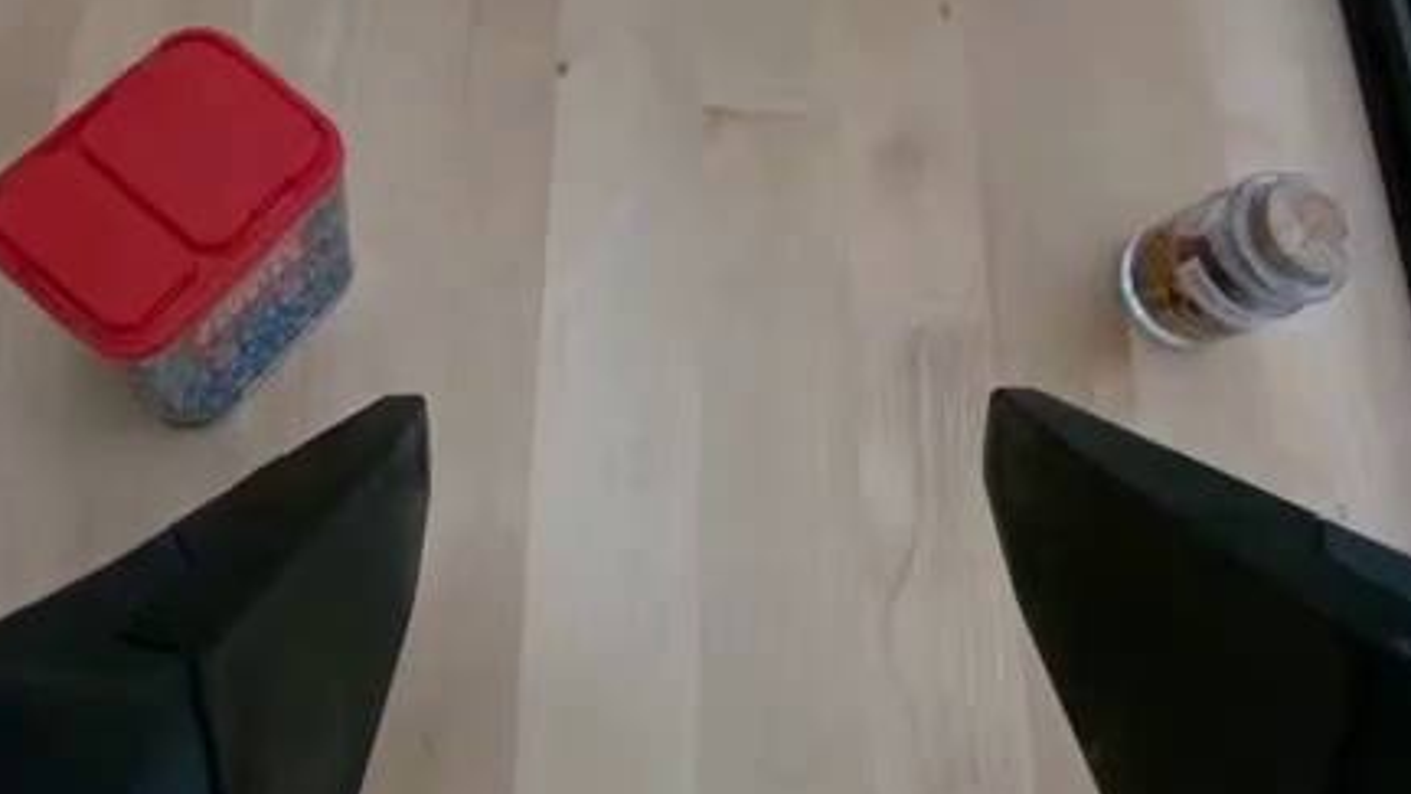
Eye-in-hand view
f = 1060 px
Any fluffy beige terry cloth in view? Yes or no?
no
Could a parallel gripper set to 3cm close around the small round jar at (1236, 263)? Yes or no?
no
